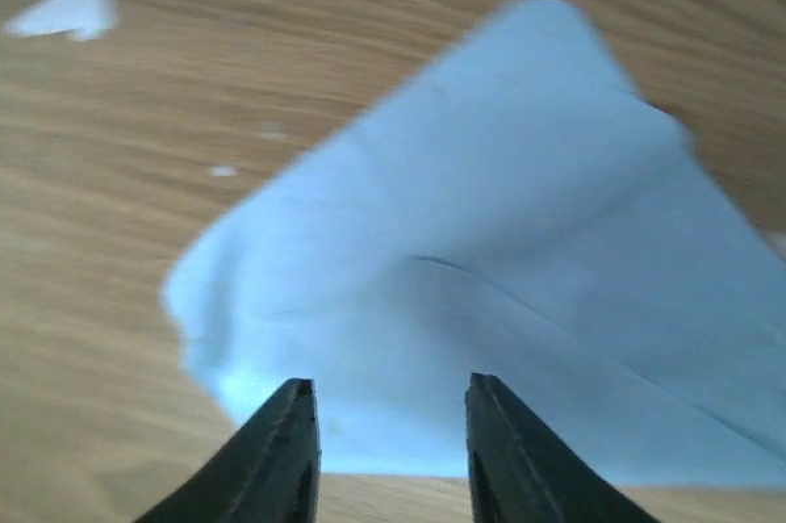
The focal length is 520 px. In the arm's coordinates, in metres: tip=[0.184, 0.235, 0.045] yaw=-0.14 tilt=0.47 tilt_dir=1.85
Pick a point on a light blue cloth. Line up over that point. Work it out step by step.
Light blue cloth: at (517, 222)
Spot straight below the gripper: (422, 354)
Error right in the image ≈ 0.024 m
Error up in the image ≈ 0.034 m
Image right, in the arm's axes = (cos(yaw), sin(yaw)) = (cos(-0.14), sin(-0.14)) = (0.990, -0.140)
Image up, in the arm's axes = (-sin(yaw), cos(yaw)) = (0.140, 0.990)
Move = error right · image right + error up · image up = 0.024 · (0.990, -0.140) + 0.034 · (0.140, 0.990) = (0.029, 0.030) m
New position = tip + move = (0.184, 0.235) + (0.029, 0.030) = (0.213, 0.265) m
Length of the move = √(0.029² + 0.030²) = 0.042 m
Lined up before moving (within 0.02 m)? 0.042 ≥ 0.02, so no
